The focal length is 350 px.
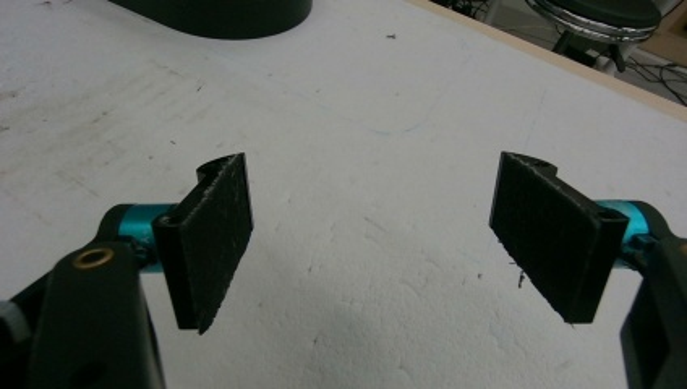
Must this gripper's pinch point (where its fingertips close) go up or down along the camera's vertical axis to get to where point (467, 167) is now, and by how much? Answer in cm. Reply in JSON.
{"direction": "up", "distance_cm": 2.3}

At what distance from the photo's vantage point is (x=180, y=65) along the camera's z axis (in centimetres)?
24.9

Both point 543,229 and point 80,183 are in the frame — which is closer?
point 543,229

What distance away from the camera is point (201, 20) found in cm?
26.6

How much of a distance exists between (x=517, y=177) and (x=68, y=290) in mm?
105

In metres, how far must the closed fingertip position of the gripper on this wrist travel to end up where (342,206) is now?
0.081

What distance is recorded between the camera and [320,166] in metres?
0.209

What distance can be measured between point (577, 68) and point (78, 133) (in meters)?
0.403

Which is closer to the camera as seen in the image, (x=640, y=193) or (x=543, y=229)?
(x=543, y=229)

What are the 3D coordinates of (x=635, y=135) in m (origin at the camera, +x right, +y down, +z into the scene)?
(0.231, -0.046, 0.276)

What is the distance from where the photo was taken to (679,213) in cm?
22.7

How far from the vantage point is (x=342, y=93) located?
0.838 ft

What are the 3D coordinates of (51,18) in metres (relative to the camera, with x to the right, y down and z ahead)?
(-0.219, -0.132, 0.263)

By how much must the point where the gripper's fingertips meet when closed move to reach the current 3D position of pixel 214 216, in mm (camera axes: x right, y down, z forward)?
(-40, -1, -27)

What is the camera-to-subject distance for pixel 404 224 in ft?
0.629

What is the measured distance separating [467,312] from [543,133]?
0.540ft

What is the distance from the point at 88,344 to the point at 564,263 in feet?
0.307

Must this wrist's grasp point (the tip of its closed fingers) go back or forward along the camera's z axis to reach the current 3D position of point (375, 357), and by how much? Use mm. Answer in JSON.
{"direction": "forward", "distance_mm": 35}

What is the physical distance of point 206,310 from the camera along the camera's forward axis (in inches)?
3.19

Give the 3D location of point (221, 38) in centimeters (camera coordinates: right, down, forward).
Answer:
(-9.6, -12.3, 27.6)

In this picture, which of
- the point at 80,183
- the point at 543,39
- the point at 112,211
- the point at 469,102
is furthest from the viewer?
the point at 543,39

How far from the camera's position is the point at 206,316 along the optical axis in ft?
0.264

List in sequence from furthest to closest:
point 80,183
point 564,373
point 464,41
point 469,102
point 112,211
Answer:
point 464,41 > point 469,102 > point 80,183 > point 564,373 > point 112,211

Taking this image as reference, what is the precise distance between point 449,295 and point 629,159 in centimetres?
19.5

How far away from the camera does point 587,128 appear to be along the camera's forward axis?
271 millimetres

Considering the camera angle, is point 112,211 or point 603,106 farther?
point 603,106

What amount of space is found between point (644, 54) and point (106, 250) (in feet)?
7.896
